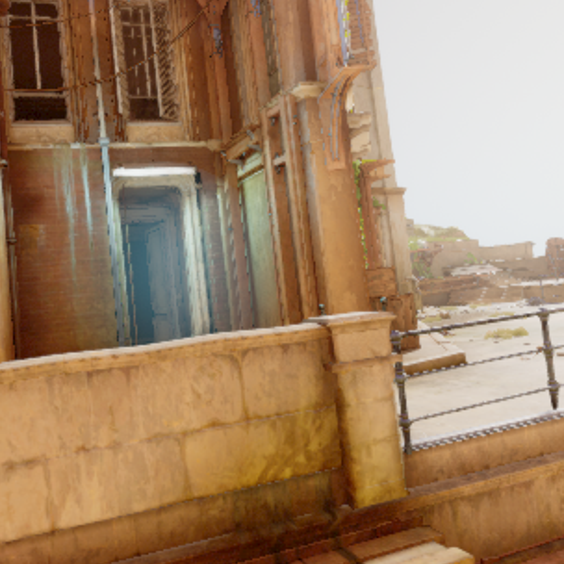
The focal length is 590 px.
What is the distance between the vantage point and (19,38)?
14426 mm

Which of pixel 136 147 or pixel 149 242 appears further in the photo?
pixel 149 242

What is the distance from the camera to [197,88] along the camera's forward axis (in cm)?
1231

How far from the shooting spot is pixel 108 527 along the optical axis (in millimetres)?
4210

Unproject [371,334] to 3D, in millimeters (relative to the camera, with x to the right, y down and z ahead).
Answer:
(724, 416, 4978)

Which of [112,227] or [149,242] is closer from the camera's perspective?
[112,227]

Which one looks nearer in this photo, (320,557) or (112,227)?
(320,557)

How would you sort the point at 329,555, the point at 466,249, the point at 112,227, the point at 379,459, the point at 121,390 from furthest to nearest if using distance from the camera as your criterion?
1. the point at 466,249
2. the point at 112,227
3. the point at 379,459
4. the point at 329,555
5. the point at 121,390

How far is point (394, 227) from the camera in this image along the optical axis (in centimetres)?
2170

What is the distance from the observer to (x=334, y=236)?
9.51 metres

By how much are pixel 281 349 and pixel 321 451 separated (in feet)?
2.88

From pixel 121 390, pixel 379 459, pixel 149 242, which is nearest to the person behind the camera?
pixel 121 390

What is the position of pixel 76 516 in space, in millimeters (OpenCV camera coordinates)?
(-1428, 1605, 4141)

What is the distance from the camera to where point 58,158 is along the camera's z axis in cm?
1107

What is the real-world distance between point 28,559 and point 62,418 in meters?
0.92

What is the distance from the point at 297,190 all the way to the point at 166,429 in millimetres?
5909

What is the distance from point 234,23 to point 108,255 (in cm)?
559

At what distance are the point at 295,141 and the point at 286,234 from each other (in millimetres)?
1588

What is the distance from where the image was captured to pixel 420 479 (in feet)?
17.0

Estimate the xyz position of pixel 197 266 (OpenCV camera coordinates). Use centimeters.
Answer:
(-180, -37, 1234)

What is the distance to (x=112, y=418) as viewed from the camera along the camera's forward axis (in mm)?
4257

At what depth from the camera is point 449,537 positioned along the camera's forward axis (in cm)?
515

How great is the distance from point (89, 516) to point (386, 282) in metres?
7.72
